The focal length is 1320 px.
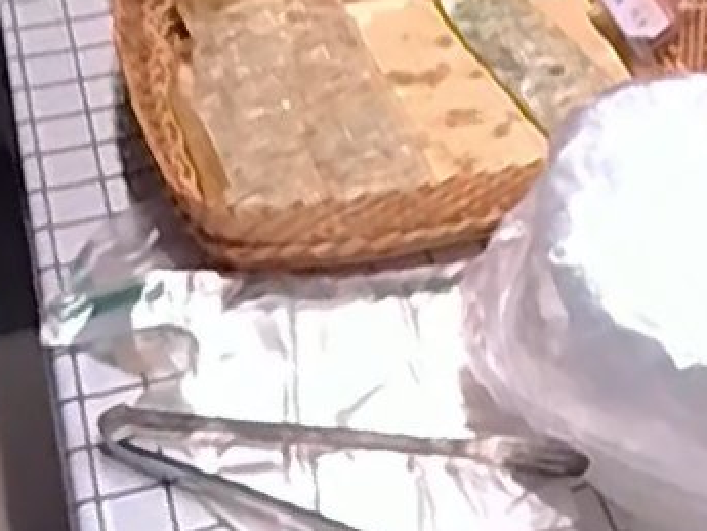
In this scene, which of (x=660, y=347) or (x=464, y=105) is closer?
(x=660, y=347)

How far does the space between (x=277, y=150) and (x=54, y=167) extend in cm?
15.2

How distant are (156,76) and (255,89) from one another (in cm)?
6.4

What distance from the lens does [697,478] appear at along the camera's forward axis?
633 mm

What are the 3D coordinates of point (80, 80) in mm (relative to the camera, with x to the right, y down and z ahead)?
(-189, -129, 935)

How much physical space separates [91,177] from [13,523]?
779mm

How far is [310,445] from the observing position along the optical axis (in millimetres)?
766

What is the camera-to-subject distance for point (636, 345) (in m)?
0.605

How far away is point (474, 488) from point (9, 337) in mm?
1063

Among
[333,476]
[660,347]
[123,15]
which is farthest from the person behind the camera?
[123,15]

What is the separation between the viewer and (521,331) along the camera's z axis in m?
0.688

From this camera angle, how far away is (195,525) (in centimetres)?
74.5

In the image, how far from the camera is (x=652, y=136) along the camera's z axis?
669 millimetres

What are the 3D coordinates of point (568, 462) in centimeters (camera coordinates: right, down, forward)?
(12.3, 11.2, 74.7)

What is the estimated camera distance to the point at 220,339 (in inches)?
31.80

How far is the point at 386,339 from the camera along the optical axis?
80.6 cm

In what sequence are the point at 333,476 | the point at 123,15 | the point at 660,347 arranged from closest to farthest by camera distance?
the point at 660,347
the point at 333,476
the point at 123,15

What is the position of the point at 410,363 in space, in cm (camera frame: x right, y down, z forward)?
(3.5, 5.9, 79.8)

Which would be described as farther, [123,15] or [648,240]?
[123,15]

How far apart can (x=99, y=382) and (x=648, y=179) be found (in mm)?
353

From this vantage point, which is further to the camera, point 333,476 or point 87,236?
point 87,236

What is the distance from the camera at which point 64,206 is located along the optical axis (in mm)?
875

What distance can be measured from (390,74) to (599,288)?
0.346 m
